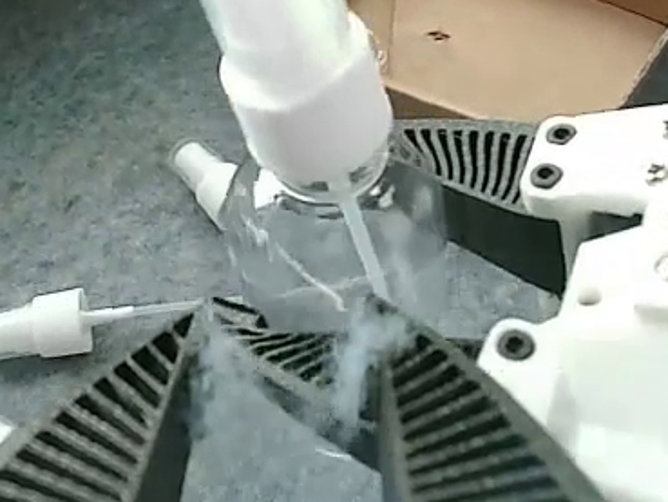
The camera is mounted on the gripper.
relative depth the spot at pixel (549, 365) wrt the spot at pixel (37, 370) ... -17.0 centimetres
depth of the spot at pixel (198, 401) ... 11.7 centimetres
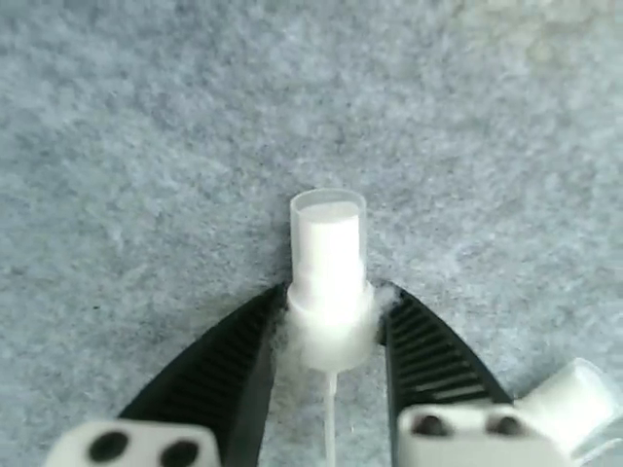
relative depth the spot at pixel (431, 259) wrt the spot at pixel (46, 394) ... -3.1 centimetres
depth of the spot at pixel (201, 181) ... 10.8 centimetres
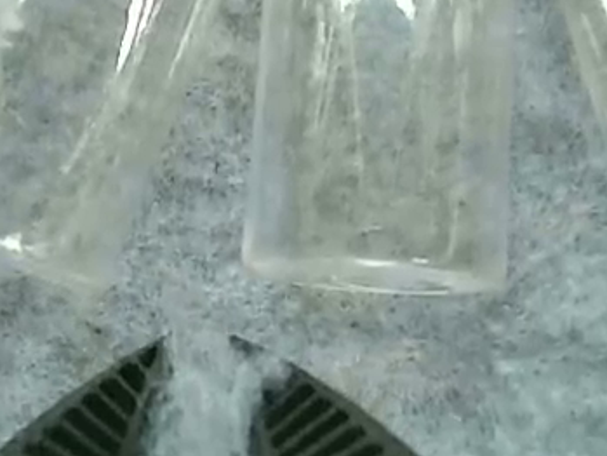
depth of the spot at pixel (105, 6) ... 15.3 centimetres
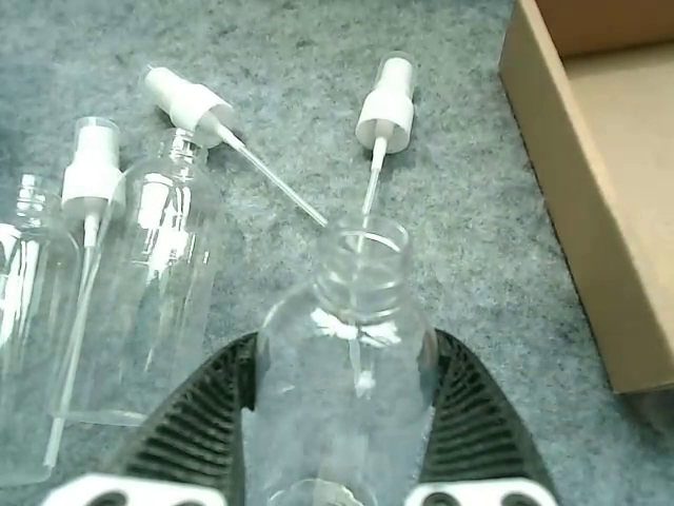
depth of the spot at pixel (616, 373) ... 16.3 centimetres
